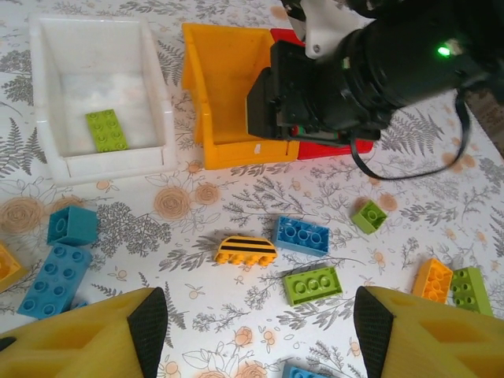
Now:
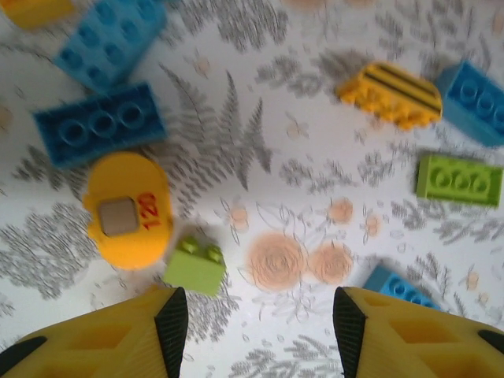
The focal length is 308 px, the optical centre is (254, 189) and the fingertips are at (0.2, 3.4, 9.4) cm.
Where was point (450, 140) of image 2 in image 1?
[298, 260]
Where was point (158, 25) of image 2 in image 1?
[87, 261]
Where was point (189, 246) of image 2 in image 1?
out of view
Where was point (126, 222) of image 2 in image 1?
out of view
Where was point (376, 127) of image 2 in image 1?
[247, 270]
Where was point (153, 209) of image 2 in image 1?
out of view
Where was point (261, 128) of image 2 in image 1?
[171, 300]
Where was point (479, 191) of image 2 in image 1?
[328, 286]
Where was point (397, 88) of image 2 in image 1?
[245, 247]
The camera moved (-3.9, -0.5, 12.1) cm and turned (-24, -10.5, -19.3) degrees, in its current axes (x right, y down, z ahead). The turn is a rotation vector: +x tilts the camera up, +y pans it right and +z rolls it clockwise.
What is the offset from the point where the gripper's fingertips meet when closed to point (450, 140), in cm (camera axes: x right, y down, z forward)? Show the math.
Match in image 1: (298, 260)
Lens distortion: small
Corrected for the turn = (298, 260) rotated by (24, 10.5, 19.3) degrees = (351, 152)
Parallax in x = 351 - 450 = -99 px
Pixels from centre = 351 - 254 = 97 px
Depth = (focal length · move right - pixels from centre · move ahead) / parallax = (308 · (-3.9) - 97 · 12.1) / (-99) = (-1201.2 - 1173.7) / (-99) = -2374.9 / (-99) = 24.0 cm
Right of the camera ≈ 15.5 cm
Down from the camera ≈ -3.8 cm
From the fingertips = (right, down, depth) - fingertips = (15.5, -3.8, 24.0) - (0.2, 3.4, 9.4) = (15.3, -7.2, 14.6) cm
Between the fingers? no
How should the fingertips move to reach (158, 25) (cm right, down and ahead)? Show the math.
Match in image 1: (87, 261)
Lens distortion: small
Corrected for the turn = (87, 261) rotated by (24, 10.5, 19.3) degrees = (159, 84)
Parallax in y = 84 - 25 = 59 px
Pixels from centre = 84 - 189 = -105 px
Depth = (focal length · move down - pixels from centre · move ahead) / parallax = (308 · (-0.5) - (-105) · 12.1) / 59 = (-154 - (-1270.5)) / 59 = 1116.5 / 59 = 18.9 cm
Right of the camera = (x - centre x) · depth / focal length = (158 - 254) · 18.9 / 308 = -5.9 cm
Down from the camera = (y - centre y) · depth / focal length = (25 - 189) · 18.9 / 308 = -10.1 cm
From the fingertips = (right, down, depth) - fingertips = (-5.9, -10.1, 18.9) - (0.2, 3.4, 9.4) = (-6.1, -13.5, 9.5) cm
Between the fingers? no
